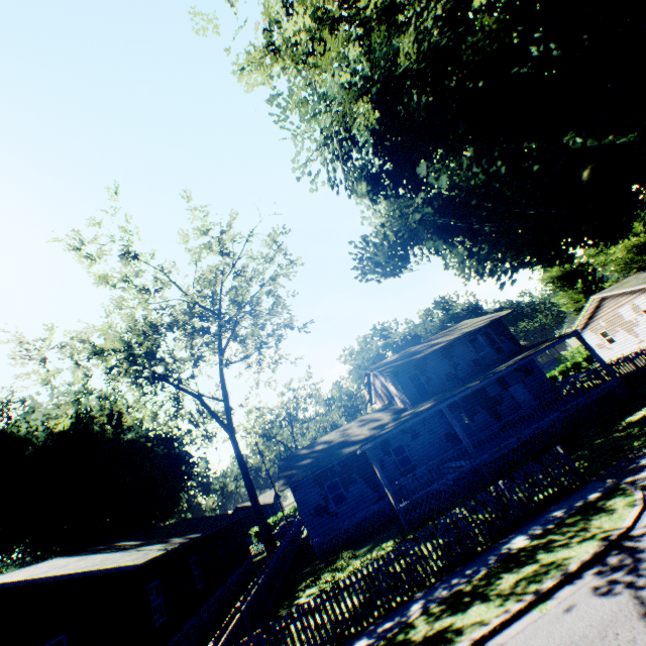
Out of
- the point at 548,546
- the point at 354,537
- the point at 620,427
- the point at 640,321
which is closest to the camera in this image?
the point at 548,546

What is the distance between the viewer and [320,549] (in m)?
21.7

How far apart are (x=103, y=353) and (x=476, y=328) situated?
29.8 metres

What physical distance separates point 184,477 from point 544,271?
180ft

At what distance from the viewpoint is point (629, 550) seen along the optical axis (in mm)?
6707

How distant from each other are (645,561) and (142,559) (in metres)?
16.2

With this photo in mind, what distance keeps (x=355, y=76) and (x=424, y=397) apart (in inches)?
804

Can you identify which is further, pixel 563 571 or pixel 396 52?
pixel 396 52

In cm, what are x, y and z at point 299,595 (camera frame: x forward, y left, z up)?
(1530, 112, -1289)

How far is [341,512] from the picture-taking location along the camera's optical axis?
67.6ft

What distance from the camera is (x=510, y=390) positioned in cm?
2383

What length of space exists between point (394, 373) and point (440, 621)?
17.3 m

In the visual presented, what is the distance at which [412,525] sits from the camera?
16.0m

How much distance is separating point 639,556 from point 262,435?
5537 cm

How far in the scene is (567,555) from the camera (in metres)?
7.40

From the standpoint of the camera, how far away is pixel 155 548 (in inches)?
619

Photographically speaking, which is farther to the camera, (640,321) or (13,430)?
(13,430)

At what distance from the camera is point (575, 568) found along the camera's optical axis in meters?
6.87

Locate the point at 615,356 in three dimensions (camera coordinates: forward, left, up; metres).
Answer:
(32.56, -29.46, -3.41)

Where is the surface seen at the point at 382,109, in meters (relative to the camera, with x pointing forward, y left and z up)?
(16.09, -2.94, 10.64)

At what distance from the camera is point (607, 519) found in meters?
7.95

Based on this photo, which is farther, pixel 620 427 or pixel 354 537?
pixel 354 537

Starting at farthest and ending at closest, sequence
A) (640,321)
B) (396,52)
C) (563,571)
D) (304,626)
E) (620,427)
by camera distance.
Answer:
(640,321)
(396,52)
(620,427)
(304,626)
(563,571)
